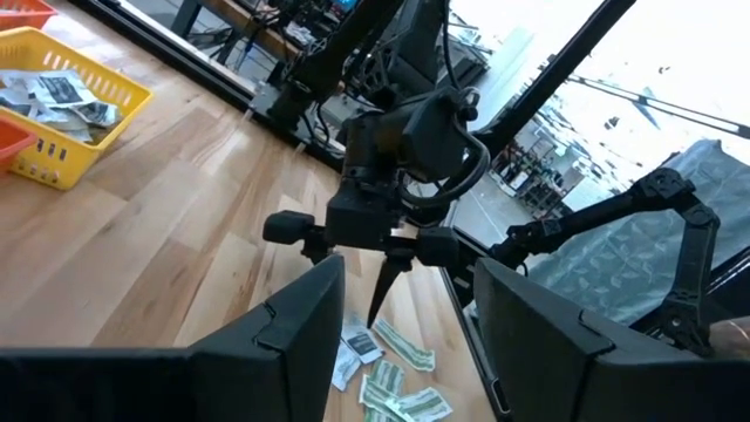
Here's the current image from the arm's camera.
1. need to line up on the red basket at [16, 138], how much each way
Report lengths in cm. Format: JSON Use signs: + is right and down.
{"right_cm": -25.3, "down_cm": -1.7}
2. In this image, how far are the gripper's fingertips from the yellow basket at [53, 162]? Report lengths in cm. Format: JSON
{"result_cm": 32.0}
3. How far in front of the end effector tip, along its axis, is the red basket at [16, 138]? Report lengths in cm. Format: JSON
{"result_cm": 15.7}
